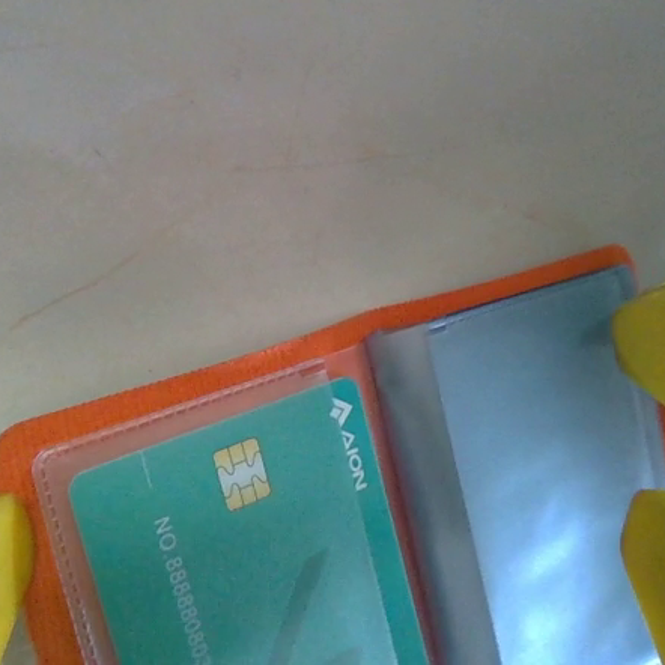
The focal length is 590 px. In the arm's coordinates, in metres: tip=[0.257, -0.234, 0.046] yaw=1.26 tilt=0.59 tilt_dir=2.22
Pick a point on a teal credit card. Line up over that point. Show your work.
Teal credit card: pixel (226, 533)
Going straight down, the gripper lands at: (296, 497)
Offset right in the image ≈ -0.012 m
Offset up in the image ≈ -0.005 m
Image right, in the arm's axes = (cos(yaw), sin(yaw)) = (cos(1.26), sin(1.26)) = (0.306, 0.952)
Image up, in the arm's axes = (-sin(yaw), cos(yaw)) = (-0.952, 0.306)
Move = offset right × image right + offset up × image up = -0.012 × (0.306, 0.952) + (-0.005) × (-0.952, 0.306) = (0.001, -0.013) m
Target = tip + move = (0.257, -0.234) + (0.001, -0.013) = (0.258, -0.247) m
Length of the move = √(0.001² + (-0.013)²) = 0.013 m
Already lined up (within 0.02 m)? 0.013 < 0.02, so yes
